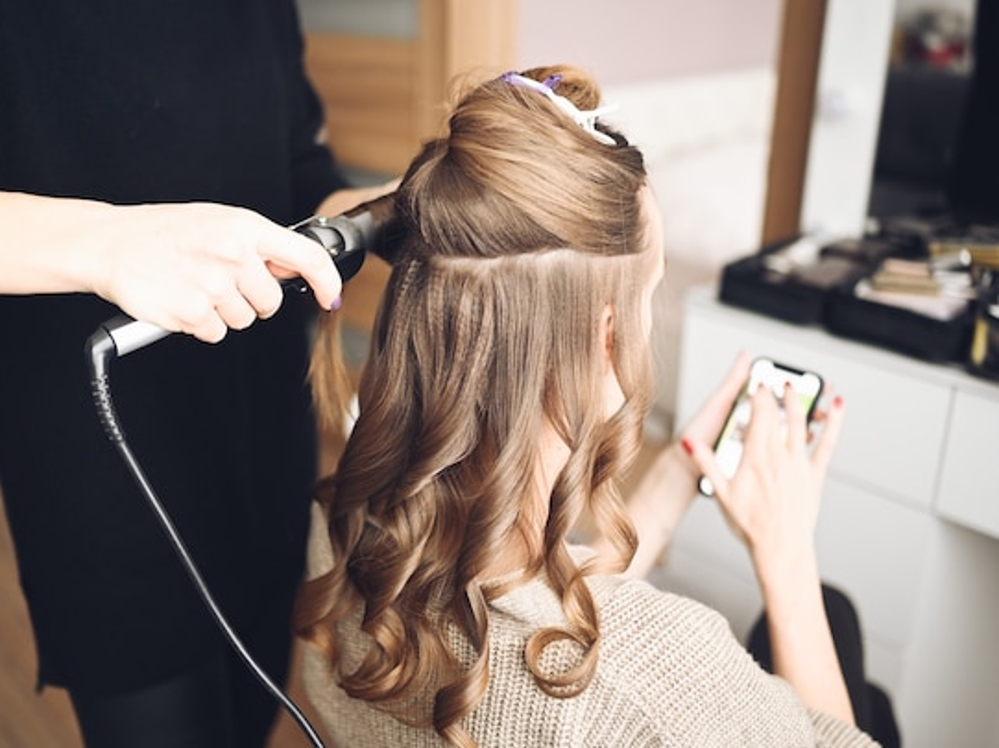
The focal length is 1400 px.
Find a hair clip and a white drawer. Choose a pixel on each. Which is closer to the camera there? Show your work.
Hair clip: at (565, 104), depth ≈ 92.4 cm
White drawer: at (854, 374), depth ≈ 138.7 cm
Compare the depths: 92.4 < 138.7
Answer: hair clip
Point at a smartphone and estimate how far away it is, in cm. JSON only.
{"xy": [743, 410], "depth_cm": 118.4}
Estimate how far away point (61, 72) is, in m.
0.982
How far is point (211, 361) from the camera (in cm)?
110.7
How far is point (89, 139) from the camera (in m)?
1.004
